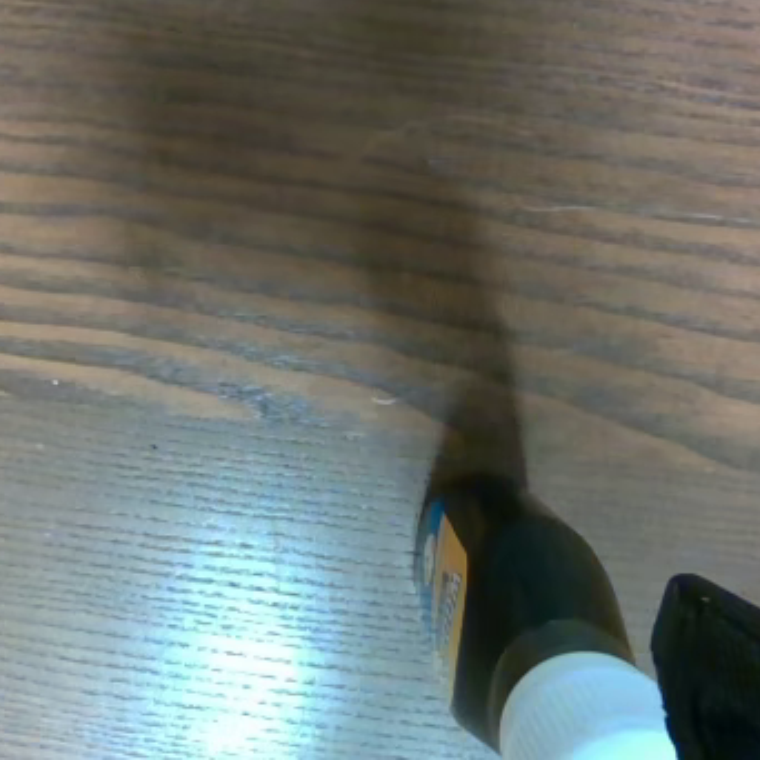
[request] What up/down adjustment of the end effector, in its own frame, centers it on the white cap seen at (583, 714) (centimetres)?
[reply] Down: 2.3 centimeters
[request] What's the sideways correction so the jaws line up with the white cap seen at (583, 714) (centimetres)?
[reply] Right: 4.4 centimeters
